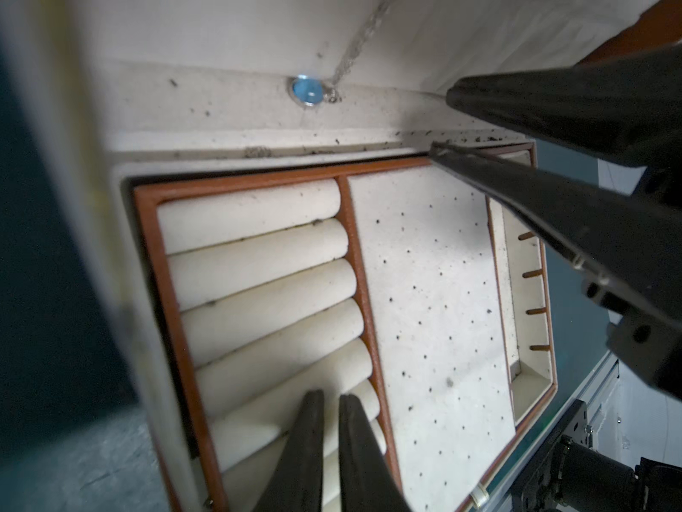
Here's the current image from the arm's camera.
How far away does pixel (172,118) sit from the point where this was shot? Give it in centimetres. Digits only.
6.9
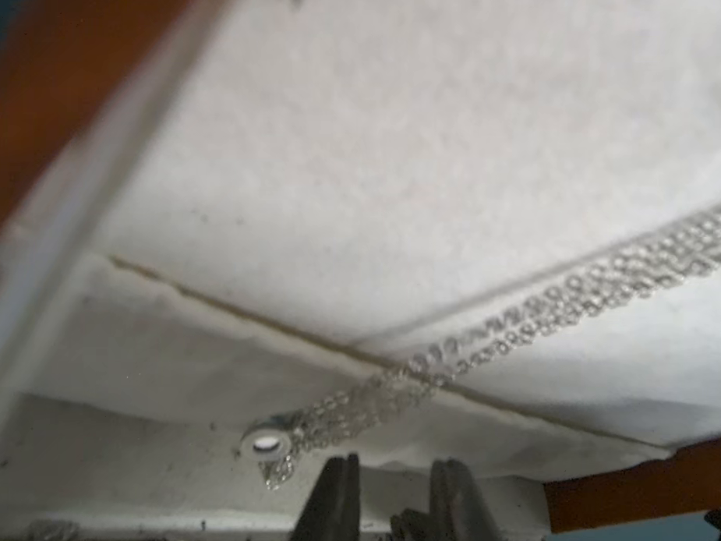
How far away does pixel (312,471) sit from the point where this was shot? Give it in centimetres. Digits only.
14.5
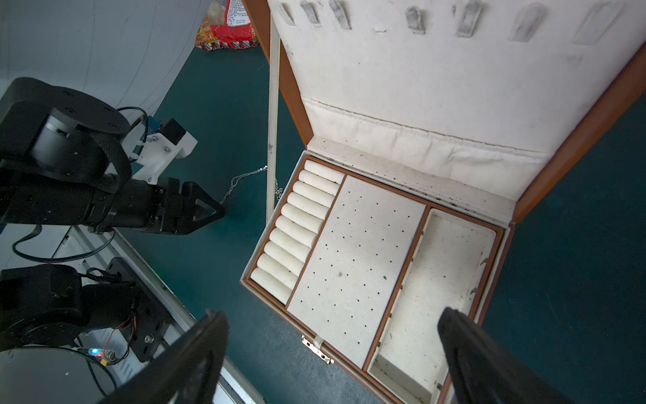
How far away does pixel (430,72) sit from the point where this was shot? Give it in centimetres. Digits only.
15.8
